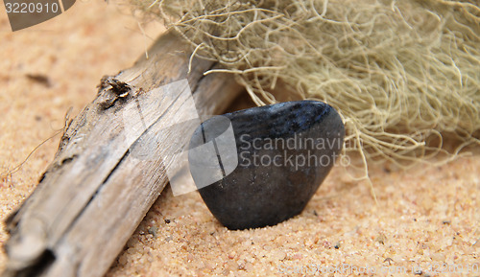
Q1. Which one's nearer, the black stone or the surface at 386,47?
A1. The black stone is closest.

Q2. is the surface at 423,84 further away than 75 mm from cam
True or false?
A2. true

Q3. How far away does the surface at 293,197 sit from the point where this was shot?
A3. Around 101 mm.

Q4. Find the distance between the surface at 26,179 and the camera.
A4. It's 105 mm away.

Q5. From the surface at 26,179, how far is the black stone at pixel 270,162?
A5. I get 43 mm.

